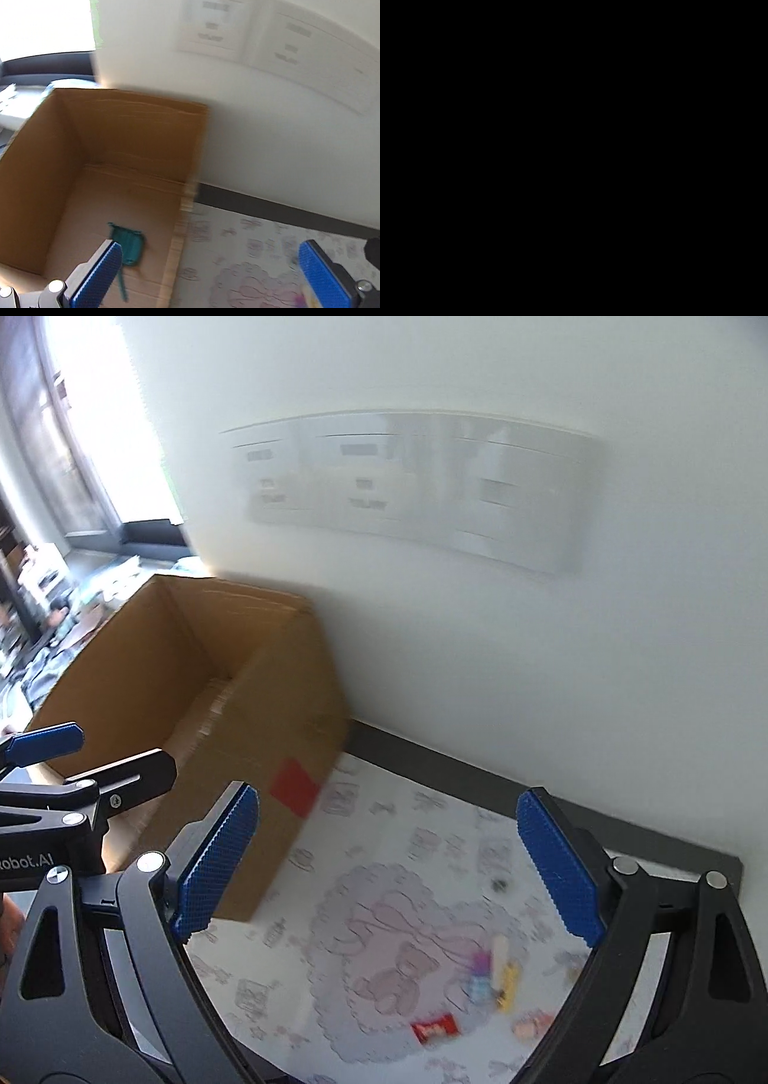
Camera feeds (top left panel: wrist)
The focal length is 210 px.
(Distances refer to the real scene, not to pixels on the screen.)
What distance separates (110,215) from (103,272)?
0.336 metres

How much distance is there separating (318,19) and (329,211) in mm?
426

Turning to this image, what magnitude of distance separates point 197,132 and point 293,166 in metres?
0.179

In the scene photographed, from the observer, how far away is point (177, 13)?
0.199 metres

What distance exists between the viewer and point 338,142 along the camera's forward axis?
26.5 cm

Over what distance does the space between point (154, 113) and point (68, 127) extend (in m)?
0.200

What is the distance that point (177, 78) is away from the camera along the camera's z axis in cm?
27.3

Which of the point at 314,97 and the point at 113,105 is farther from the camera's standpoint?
the point at 113,105

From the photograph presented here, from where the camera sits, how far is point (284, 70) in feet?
0.707

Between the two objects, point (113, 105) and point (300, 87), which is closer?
point (300, 87)

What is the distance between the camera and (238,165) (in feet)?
1.241

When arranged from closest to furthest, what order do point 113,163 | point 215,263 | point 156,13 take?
1. point 156,13
2. point 215,263
3. point 113,163

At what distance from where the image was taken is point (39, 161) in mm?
307

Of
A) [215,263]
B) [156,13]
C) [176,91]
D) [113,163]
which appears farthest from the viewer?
[113,163]

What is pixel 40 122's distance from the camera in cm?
29.4

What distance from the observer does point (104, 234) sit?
36.6 cm

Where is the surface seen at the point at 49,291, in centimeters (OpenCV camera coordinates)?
(-5.7, 4.9, 5.5)

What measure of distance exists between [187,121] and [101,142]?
19.5cm

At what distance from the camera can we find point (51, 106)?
12.32 inches

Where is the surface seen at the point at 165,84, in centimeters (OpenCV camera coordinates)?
(-3.5, -9.7, 28.6)

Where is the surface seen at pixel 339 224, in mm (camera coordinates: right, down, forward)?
(369, 164, 407)

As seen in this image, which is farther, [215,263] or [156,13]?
[215,263]

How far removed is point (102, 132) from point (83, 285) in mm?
346
